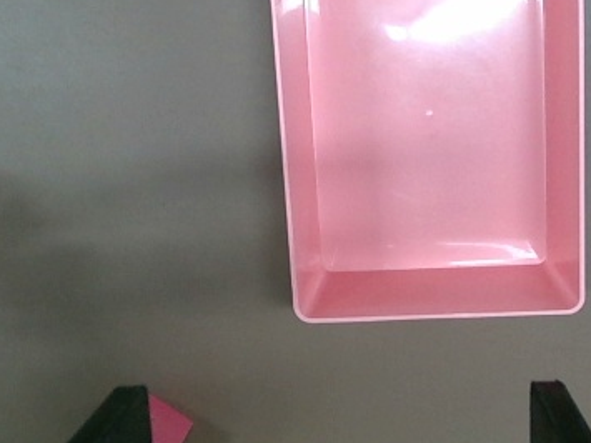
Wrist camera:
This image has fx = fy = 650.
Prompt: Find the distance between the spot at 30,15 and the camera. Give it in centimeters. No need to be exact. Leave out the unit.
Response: 63

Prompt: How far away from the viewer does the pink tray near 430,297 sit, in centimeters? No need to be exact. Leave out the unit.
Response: 57

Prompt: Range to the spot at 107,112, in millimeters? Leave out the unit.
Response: 646

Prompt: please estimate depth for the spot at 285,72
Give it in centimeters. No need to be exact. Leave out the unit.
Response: 53

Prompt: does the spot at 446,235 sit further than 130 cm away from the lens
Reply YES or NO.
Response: NO.

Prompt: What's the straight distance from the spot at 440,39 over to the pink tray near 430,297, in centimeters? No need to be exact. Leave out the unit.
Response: 23

